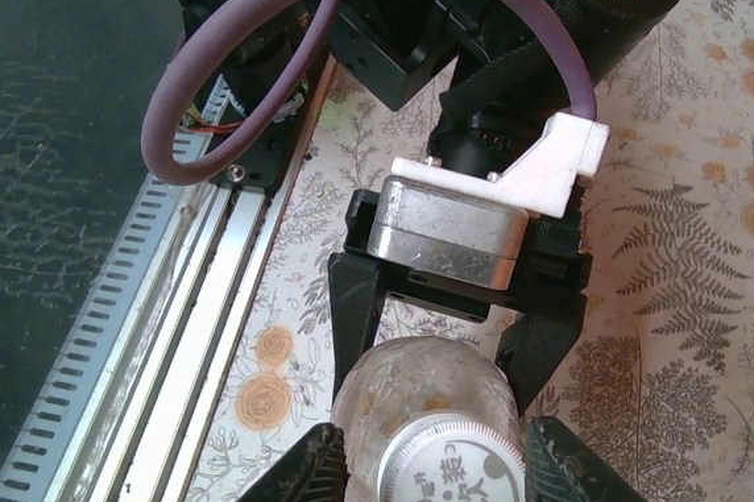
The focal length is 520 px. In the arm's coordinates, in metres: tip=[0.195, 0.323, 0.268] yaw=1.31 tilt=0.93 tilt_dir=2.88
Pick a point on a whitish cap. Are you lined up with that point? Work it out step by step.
Whitish cap: pixel (455, 496)
Spot straight below the gripper: (434, 442)
Error right in the image ≈ 0.004 m
Error up in the image ≈ -0.009 m
Image right, in the arm's axes = (cos(yaw), sin(yaw)) = (cos(1.31), sin(1.31)) = (0.258, 0.966)
Image up, in the arm's axes = (-sin(yaw), cos(yaw)) = (-0.966, 0.258)
Move = error right × image right + error up × image up = 0.004 × (0.258, 0.966) + (-0.009) × (-0.966, 0.258) = (0.010, 0.002) m
Target = tip + move = (0.195, 0.323) + (0.010, 0.002) = (0.205, 0.325) m
Distance to move = √(0.010² + 0.002²) = 0.010 m
Lined up (within 0.02 m)? 0.010 < 0.02, so yes
